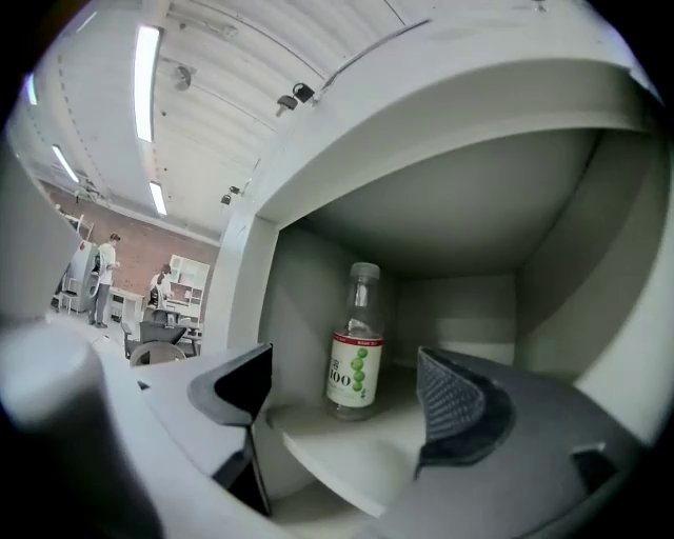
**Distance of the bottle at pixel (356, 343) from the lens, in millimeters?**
168

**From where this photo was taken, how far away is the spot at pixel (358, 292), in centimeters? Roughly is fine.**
20

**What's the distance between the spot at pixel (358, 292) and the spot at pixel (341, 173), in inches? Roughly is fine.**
6

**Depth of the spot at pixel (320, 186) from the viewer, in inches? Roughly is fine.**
3

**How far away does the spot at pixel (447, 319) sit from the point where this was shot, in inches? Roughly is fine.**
13

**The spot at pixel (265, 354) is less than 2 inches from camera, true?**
no

